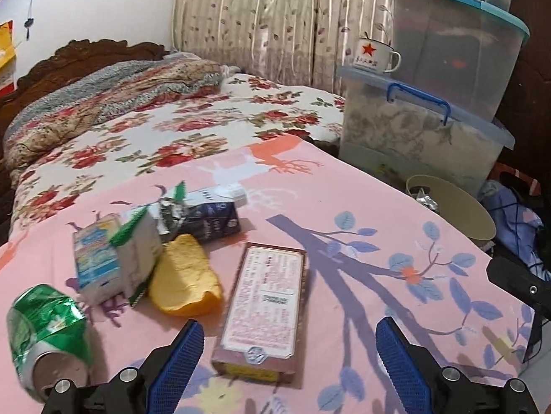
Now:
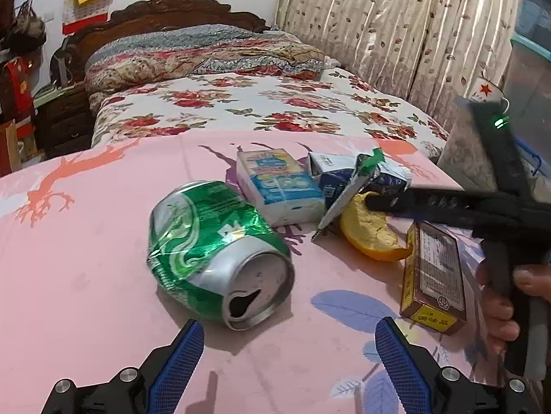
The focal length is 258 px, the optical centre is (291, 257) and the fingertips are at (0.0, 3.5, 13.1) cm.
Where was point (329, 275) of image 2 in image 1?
[141, 343]
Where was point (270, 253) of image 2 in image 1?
[50, 354]
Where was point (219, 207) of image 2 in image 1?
[39, 311]
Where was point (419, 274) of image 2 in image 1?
[224, 326]
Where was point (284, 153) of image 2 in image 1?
[110, 219]
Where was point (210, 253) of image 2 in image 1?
[26, 358]
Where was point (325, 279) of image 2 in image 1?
[136, 349]
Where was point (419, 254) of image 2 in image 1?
[232, 296]
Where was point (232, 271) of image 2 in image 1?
[30, 374]
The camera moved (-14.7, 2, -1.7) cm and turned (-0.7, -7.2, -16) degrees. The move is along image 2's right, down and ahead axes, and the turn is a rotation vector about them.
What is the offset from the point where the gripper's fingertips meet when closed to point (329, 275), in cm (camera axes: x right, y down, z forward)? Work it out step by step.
Match in image 1: (141, 343)
Lens distortion: too large to triangulate
Depth ≈ 21.3 cm
Right of the camera = (x - centre x) · depth / focal length = (329 - 291) · 21.3 / 258 = 3.1 cm
Down from the camera = (y - centre y) · depth / focal length = (275 - 257) · 21.3 / 258 = 1.5 cm
From the fingertips = (right, down, depth) - fingertips = (3.1, 1.5, 21.3) - (0.0, 3.5, 13.1) = (3.1, -2.0, 8.2) cm
Between the fingers? no
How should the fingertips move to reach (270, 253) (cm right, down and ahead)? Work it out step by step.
Match in image 1: (50, 354)
Lens distortion: too large to triangulate
Depth ≈ 14.1 cm
Right of the camera = (x - centre x) · depth / focal length = (270 - 291) · 14.1 / 258 = -1.1 cm
Down from the camera = (y - centre y) · depth / focal length = (253 - 257) · 14.1 / 258 = -0.2 cm
From the fingertips = (right, down, depth) - fingertips = (-1.1, -0.2, 14.1) - (0.0, 3.5, 13.1) = (-1.1, -3.7, 1.0) cm
Between the fingers? no
